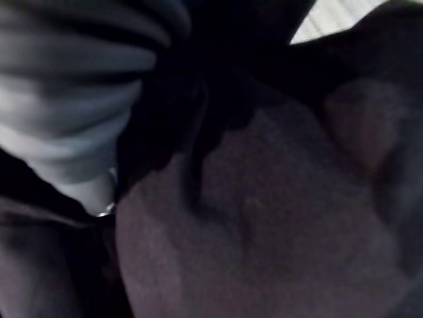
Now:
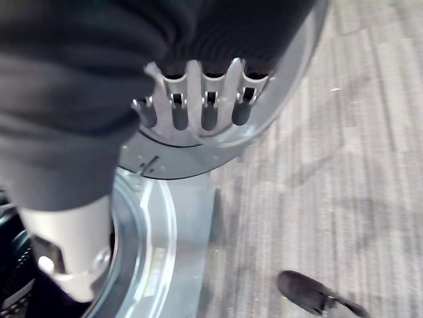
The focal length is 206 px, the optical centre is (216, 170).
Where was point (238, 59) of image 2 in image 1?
moved
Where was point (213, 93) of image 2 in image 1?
moved
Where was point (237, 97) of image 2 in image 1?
moved
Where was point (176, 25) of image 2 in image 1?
on the gripper
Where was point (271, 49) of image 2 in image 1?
on the gripper
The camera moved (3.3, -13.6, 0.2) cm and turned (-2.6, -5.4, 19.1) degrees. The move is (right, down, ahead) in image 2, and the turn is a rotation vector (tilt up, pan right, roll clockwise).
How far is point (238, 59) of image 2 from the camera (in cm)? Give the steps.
Match in image 1: it moved, so can't triangulate
Depth by eye: about 8.1 cm
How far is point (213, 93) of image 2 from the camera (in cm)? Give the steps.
Match in image 1: it moved, so can't triangulate
Depth by eye: about 14.1 cm
